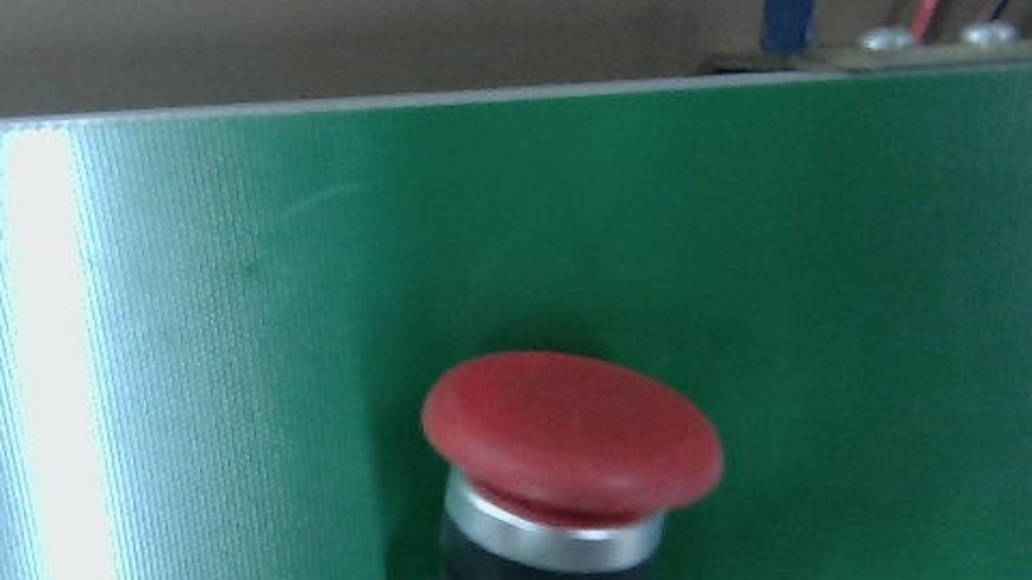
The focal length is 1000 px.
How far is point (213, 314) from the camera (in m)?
0.15
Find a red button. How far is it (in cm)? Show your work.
Position in the image: (572, 441)
Edges: (428, 439), (717, 439)
Apparent span = 717 - 428 = 289 px
Actual span: about 3.9 cm
Depth = focal length * actual span / apparent span = 1000 * 3.9 / 289 = 13.5 cm
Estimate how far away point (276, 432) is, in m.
0.15
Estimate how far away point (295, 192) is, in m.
0.14
